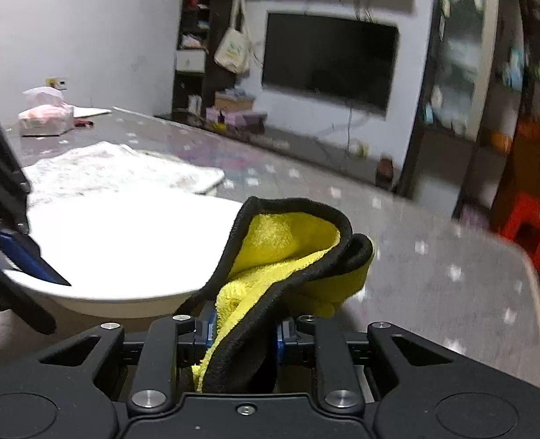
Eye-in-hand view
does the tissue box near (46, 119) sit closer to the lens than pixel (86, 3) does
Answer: yep
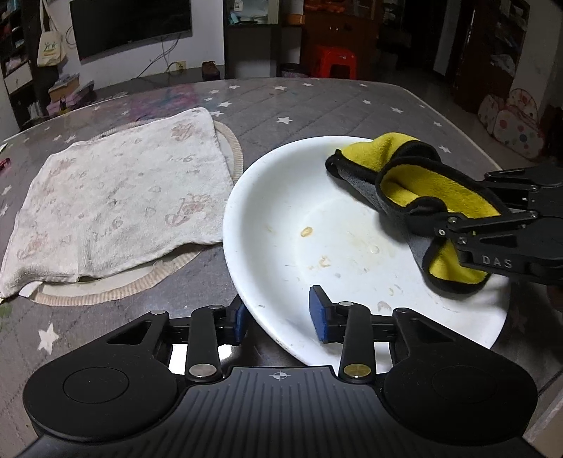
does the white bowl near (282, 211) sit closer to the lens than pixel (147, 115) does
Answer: yep
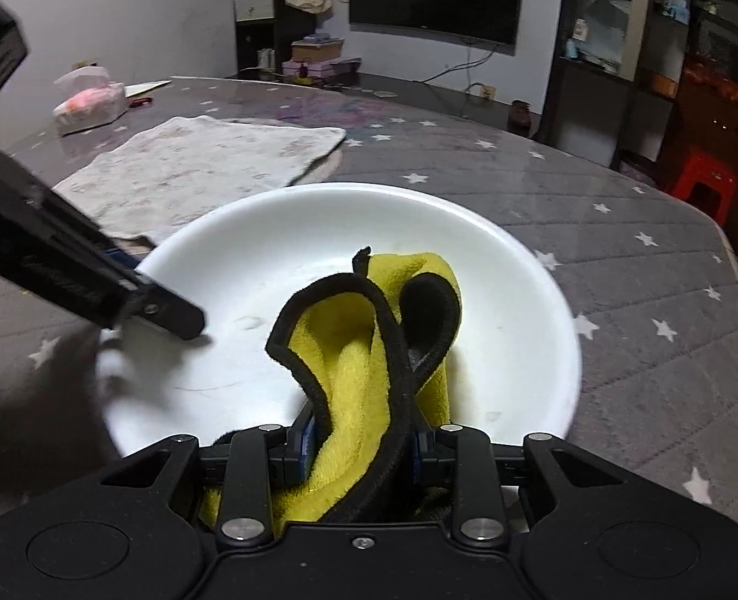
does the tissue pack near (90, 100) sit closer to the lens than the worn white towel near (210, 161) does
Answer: nope
